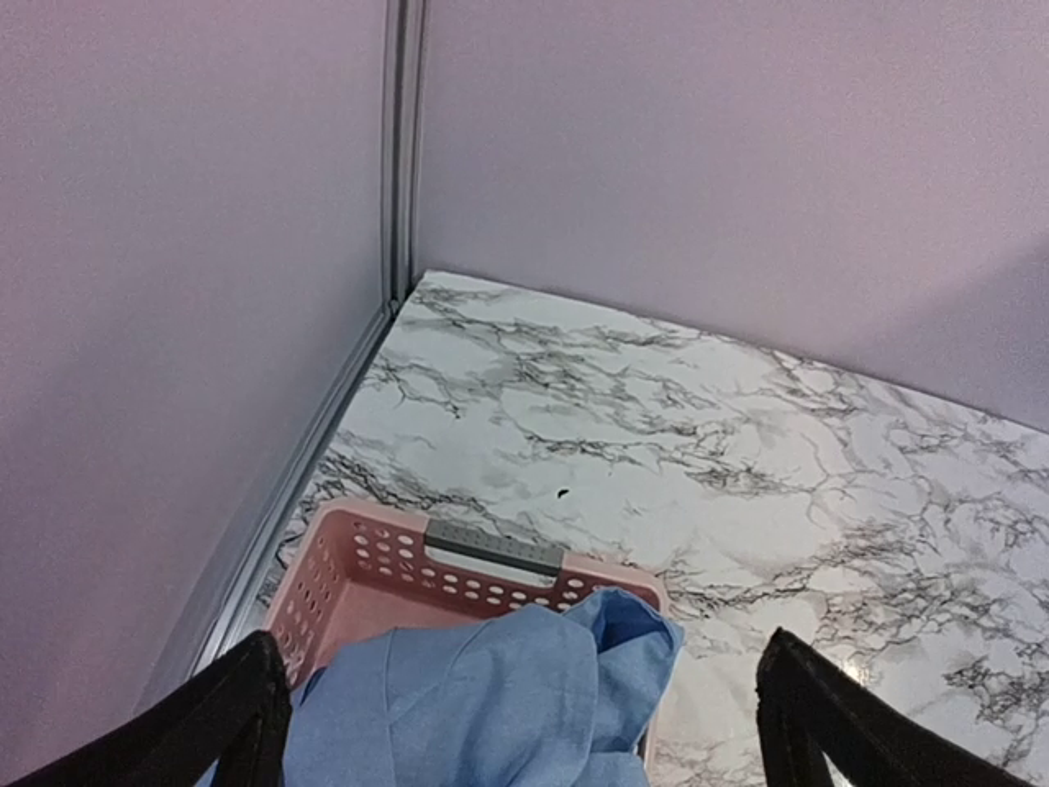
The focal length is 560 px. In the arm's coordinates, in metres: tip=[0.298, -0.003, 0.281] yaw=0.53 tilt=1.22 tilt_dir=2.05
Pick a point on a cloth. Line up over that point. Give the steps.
Cloth: at (526, 697)
Where the gripper would land: (467, 765)
Offset right in the picture ≈ 0.025 m
Offset up in the picture ≈ 0.033 m
Picture right, in the arm's axes = (cos(yaw), sin(yaw)) = (cos(0.53), sin(0.53)) = (0.863, 0.506)
Picture up, in the arm's axes = (-sin(yaw), cos(yaw)) = (-0.506, 0.863)
Move = offset right * picture right + offset up * picture up = 0.025 * (0.863, 0.506) + 0.033 * (-0.506, 0.863) = (0.005, 0.041) m
Target = tip + move = (0.298, -0.003) + (0.005, 0.041) = (0.303, 0.038) m
Length of the move = sqrt(0.005^2 + 0.041^2) = 0.041 m
Lined up before the move (within 0.02 m)? 0.041 >= 0.02, so no
